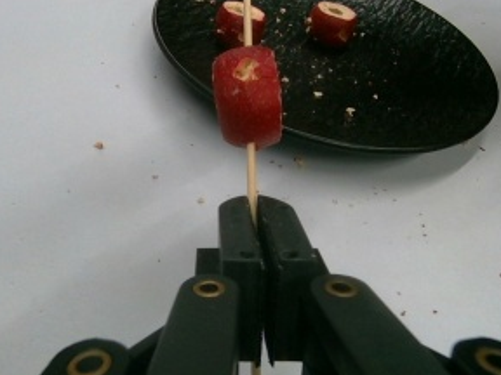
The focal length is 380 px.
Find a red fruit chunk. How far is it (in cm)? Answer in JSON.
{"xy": [246, 68], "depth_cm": 8.6}
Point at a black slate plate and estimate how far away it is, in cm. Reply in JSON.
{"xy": [409, 73], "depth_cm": 23.6}
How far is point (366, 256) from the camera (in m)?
0.16
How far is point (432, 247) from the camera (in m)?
0.17
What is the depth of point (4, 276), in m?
0.13
